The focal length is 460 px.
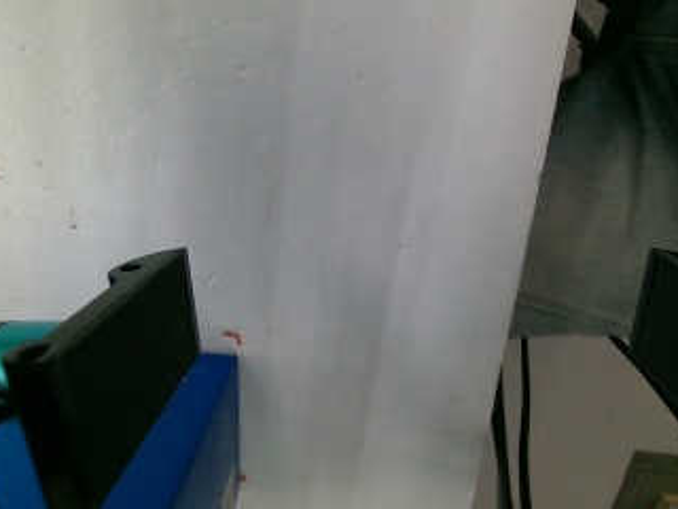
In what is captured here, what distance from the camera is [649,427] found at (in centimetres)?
100.0

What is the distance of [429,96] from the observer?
20.2 cm

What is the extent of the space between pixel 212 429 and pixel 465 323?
13.2 centimetres

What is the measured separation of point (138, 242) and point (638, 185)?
1.027 feet

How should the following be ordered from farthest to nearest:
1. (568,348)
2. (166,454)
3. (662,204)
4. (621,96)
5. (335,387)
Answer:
(568,348)
(621,96)
(662,204)
(335,387)
(166,454)

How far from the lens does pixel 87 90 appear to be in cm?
20.9

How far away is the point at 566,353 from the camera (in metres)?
0.941

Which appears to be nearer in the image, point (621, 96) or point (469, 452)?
point (469, 452)

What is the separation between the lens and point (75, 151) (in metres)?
0.218

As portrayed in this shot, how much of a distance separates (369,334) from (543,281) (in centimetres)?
15.0

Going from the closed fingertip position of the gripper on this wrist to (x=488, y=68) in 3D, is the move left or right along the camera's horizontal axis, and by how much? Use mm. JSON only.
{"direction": "right", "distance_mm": 48}

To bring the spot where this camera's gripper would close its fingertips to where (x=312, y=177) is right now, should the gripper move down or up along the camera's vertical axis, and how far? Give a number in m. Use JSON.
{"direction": "up", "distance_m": 0.044}

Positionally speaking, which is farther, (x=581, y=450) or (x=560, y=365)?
(x=581, y=450)

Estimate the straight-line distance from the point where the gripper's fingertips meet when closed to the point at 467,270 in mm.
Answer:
125

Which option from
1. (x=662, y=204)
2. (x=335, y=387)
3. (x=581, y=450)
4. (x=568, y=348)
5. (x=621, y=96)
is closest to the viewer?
(x=335, y=387)

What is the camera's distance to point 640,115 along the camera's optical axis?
11.91 inches

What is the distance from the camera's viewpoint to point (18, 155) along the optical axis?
22.0 centimetres

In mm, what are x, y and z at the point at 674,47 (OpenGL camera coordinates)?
(221, 136, -285)

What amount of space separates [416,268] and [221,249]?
0.097 metres

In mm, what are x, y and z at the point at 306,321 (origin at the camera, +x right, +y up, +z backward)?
(-17, -35, -241)

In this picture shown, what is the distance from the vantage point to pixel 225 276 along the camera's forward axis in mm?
235

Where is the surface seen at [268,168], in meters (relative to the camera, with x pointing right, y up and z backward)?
(-0.032, 0.040, -0.216)

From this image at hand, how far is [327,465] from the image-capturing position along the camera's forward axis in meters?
0.272

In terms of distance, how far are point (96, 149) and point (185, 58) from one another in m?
0.059

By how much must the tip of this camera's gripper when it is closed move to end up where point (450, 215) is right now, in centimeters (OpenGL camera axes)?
(3.6, 2.6, -10.7)

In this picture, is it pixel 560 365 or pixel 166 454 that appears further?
pixel 560 365

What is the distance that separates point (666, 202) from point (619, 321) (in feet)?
0.293
